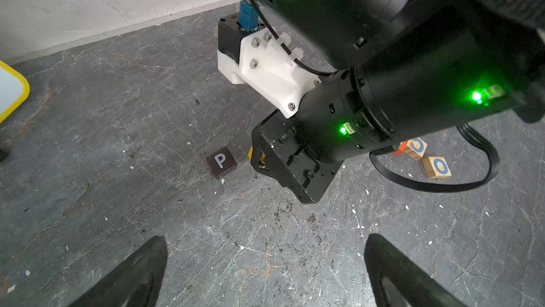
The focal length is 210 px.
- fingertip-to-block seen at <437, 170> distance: 35 cm
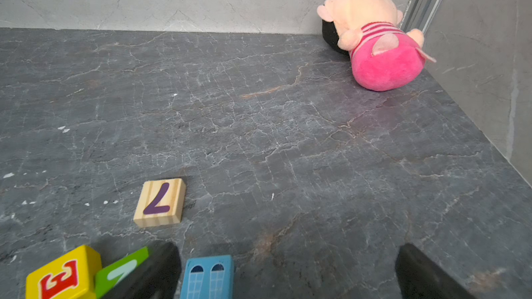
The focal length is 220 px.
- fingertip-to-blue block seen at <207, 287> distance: 8 cm
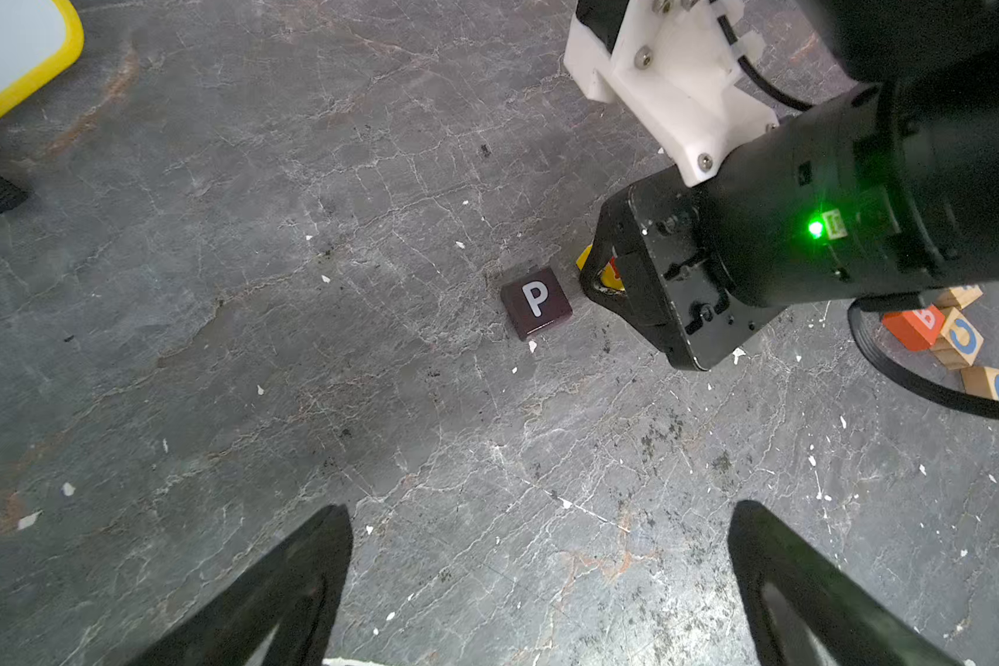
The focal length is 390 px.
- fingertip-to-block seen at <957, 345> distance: 34 cm
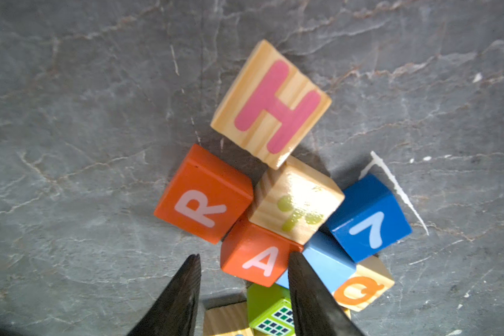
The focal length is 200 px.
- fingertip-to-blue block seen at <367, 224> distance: 6 cm
